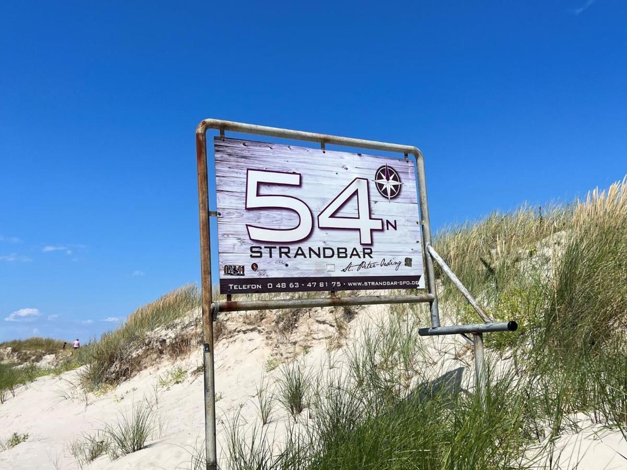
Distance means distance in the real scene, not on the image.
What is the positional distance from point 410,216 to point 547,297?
1.76 metres

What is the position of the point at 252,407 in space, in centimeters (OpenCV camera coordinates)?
(-90, 252, 675)

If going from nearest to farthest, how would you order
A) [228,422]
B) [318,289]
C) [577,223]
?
[318,289] < [228,422] < [577,223]

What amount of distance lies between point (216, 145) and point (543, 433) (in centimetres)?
366

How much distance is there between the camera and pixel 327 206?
485 cm

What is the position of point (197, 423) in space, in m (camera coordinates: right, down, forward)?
(-1.79, 2.93, 7.17)

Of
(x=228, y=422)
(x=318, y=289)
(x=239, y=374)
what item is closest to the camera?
(x=318, y=289)

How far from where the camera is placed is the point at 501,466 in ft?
9.56

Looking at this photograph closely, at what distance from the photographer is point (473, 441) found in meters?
2.79

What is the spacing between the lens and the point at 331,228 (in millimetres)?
4809

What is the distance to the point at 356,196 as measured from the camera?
5.07 m

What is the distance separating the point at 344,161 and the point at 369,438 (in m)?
2.97

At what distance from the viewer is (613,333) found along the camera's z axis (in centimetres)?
452

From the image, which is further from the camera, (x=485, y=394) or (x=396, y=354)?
(x=396, y=354)

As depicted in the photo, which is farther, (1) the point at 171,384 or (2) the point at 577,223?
(1) the point at 171,384

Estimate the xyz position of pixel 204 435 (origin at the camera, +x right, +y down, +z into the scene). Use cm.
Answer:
(-145, 266, 615)

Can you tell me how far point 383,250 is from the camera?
510 centimetres

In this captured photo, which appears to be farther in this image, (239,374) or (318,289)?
(239,374)

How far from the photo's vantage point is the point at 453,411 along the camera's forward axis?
3408 mm

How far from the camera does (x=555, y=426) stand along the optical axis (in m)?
3.22

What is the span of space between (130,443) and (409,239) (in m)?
4.37

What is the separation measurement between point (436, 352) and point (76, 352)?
15804 mm

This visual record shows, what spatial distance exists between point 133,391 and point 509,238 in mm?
8469
